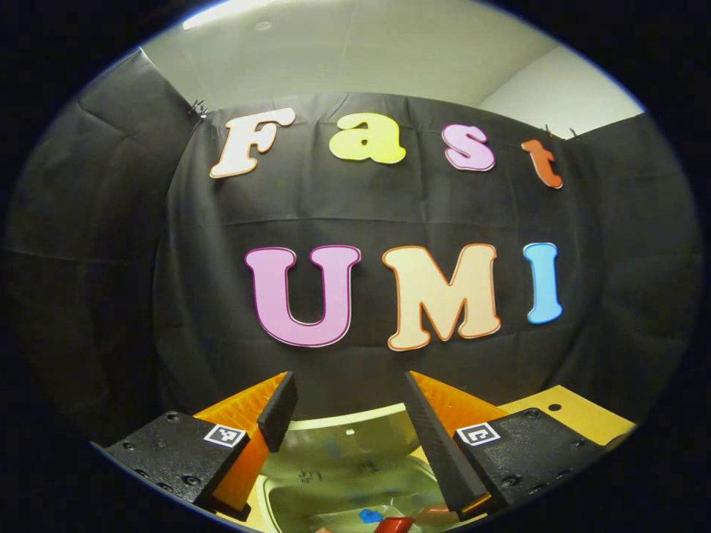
What's the distance between the surface at (x=361, y=288) and the surface at (x=256, y=329), in mm? Just the number.
294
Tell me how far into the scene the surface at (x=395, y=361) sits, measured from the camera. Give it in mm. Just the number.
555
Quick one: depth of the surface at (x=261, y=102), in mm? Just the number.
603
Estimate the real-world distance between the surface at (x=261, y=102) and the surface at (x=338, y=274). Give it in mm. Just the number.
749
Tell me if the surface at (x=395, y=320) is beyond 1000 millimeters from the camera.
no
